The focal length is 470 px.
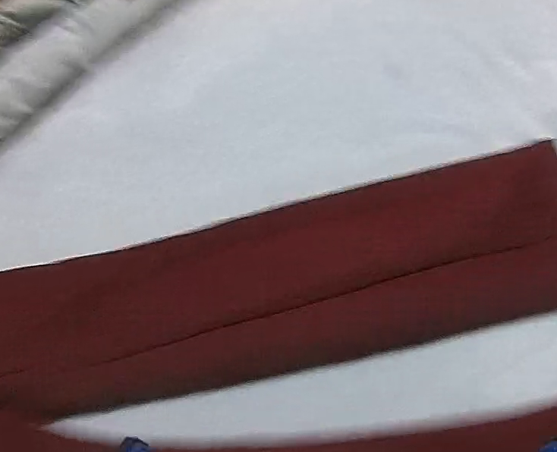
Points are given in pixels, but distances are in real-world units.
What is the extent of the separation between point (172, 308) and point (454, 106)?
32.0 centimetres

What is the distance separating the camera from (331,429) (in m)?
0.242

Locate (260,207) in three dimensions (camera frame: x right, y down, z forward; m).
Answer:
(-0.016, -0.016, 0.410)

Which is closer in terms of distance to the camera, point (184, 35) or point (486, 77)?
point (486, 77)

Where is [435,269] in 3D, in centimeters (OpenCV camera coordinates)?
(10.1, 2.6, 28.7)

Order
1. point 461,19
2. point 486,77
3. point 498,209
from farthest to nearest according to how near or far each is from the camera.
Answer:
point 461,19, point 486,77, point 498,209

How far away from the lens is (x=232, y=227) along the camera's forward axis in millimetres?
392

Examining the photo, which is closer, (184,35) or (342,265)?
(342,265)

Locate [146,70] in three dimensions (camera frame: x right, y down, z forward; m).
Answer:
(-0.229, -0.274, 0.757)

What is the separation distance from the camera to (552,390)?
8.36 inches

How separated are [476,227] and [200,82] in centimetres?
46.9

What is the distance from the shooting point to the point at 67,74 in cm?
83.4

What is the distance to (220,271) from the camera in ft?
1.165

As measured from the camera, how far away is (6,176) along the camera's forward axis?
0.661 meters

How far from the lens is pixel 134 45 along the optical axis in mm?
891

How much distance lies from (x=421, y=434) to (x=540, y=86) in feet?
1.243

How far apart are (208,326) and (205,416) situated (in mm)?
65

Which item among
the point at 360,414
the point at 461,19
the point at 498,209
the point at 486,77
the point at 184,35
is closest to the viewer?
the point at 360,414

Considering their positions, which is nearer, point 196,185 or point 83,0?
point 196,185

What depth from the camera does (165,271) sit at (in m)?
0.379

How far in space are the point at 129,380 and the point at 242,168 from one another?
0.775ft

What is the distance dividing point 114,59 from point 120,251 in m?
0.608

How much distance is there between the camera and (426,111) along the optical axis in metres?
0.435
